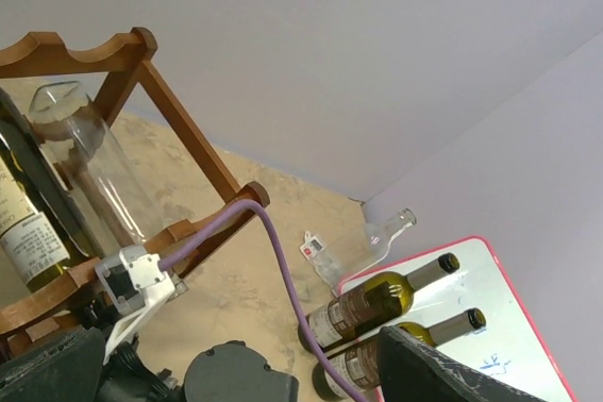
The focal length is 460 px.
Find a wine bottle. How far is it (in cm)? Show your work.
Position in the image: (375, 302)
Edges: (374, 276), (396, 317)
Span in the image = sqrt((396 - 374)**2 + (317 - 276)**2) = 47 px
True span ~ 6.9 cm
Distance = focal length * true span / span in the image = 460 * 6.9 / 47 = 67.5 cm
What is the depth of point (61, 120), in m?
0.472
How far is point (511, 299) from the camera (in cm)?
81.1
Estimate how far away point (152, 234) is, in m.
0.477
